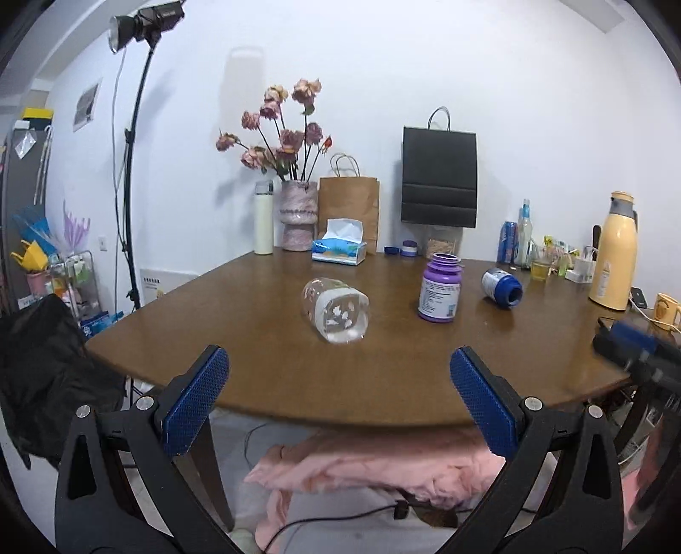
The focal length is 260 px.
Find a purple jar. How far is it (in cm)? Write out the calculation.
Location: (439, 287)
Edges: (435, 322), (446, 253)
Size in pixels = √((446 - 435)² + (322 - 253)²) = 70 px
Real size ≈ 10.5 cm
Depth = focal length × real size / size in pixels = 260 × 10.5 / 70 = 39.0 cm
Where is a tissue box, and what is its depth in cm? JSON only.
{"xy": [340, 246], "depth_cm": 72.3}
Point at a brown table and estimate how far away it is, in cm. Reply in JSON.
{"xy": [264, 357], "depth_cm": 27.7}
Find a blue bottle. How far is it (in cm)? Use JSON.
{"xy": [502, 285], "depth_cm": 42.9}
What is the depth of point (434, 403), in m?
0.211
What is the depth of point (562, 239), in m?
0.857
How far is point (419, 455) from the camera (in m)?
0.250
